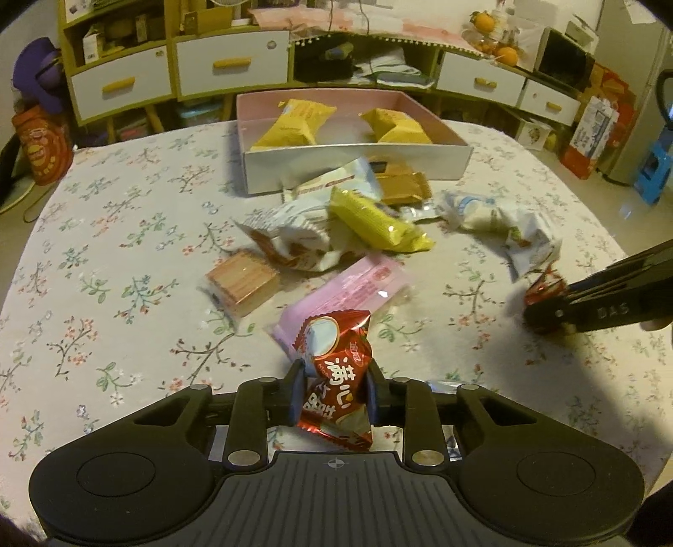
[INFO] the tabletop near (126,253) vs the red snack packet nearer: The red snack packet
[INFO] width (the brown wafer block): 4.4cm
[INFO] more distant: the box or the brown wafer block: The box
